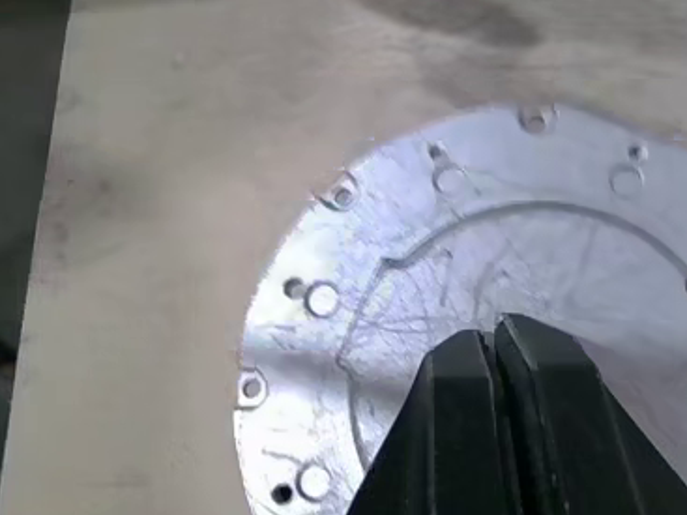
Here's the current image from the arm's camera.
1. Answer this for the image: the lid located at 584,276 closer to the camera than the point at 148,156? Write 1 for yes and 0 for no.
1
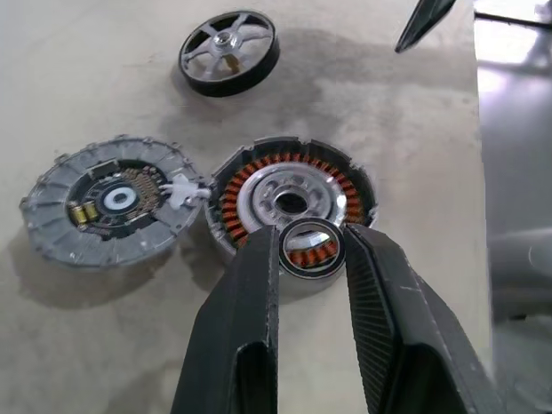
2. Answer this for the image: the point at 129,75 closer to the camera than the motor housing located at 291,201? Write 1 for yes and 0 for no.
0
